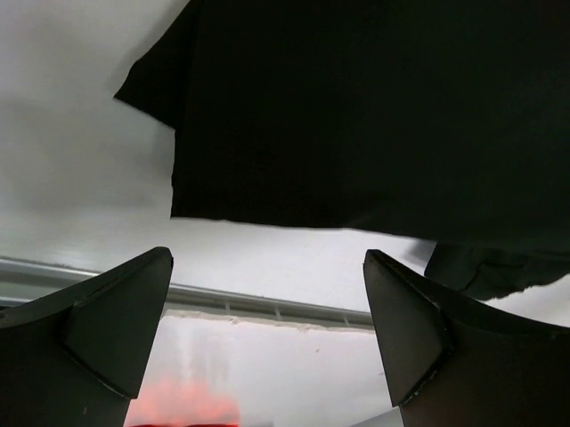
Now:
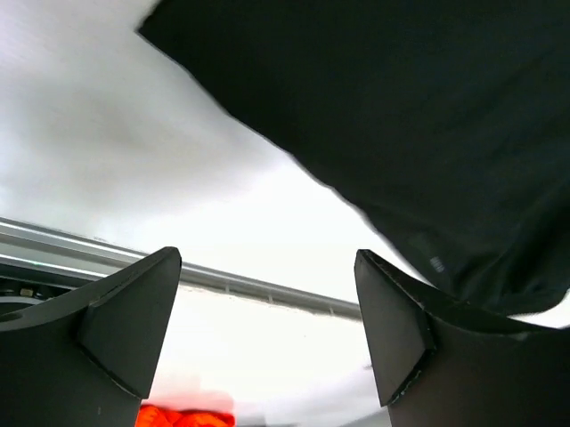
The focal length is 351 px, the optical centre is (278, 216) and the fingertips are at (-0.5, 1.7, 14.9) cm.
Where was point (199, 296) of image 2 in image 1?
[195, 317]
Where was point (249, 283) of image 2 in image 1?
[253, 299]
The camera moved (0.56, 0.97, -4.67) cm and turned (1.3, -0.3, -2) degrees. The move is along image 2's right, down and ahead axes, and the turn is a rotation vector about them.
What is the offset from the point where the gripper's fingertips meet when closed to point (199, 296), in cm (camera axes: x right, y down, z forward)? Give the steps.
Same point in image 1: (195, 317)
Lens distortion: small
Corrected for the turn = (195, 317) rotated by (-1.3, 0.3, 2) degrees = (193, 323)
Disparity in y = 323 - 296 = 27 px
Pixels from centre = 323 - 216 = 107 px
Depth = (focal length × move down - pixels from centre × move ahead) / disparity = (351 × 0.97 - 107 × (-4.67)) / 27 = (340.47 - (-499.69)) / 27 = 840.16 / 27 = 31.1 cm
Right of the camera = (x - centre x) × depth / focal length = (199 - 278) × 31.1 / 351 = -7.0 cm
Down from the camera = (y - centre y) × depth / focal length = (296 - 216) × 31.1 / 351 = 7.1 cm
Offset = (right, down, depth) - fingertips = (-7.0, 7.1, 31.1) - (-0.5, 1.7, 14.9) = (-6.5, 5.4, 16.2) cm
Between the fingers? no
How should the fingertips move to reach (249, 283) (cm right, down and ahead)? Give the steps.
Same point in image 1: (253, 299)
Lens distortion: small
Corrected for the turn = (253, 299) rotated by (-1.3, 0.3, 2) degrees = (252, 307)
Disparity in y = 307 - 283 = 24 px
Pixels from centre = 307 - 216 = 91 px
Depth = (focal length × move down - pixels from centre × move ahead) / disparity = (351 × 0.97 - 91 × (-4.67)) / 24 = (340.47 - (-424.97)) / 24 = 765.44 / 24 = 31.9 cm
Right of the camera = (x - centre x) × depth / focal length = (249 - 278) × 31.9 / 351 = -2.6 cm
Down from the camera = (y - centre y) × depth / focal length = (283 - 216) × 31.9 / 351 = 6.1 cm
Offset = (right, down, depth) - fingertips = (-2.6, 6.1, 31.9) - (-0.5, 1.7, 14.9) = (-2.1, 4.4, 17.0) cm
Between the fingers? no
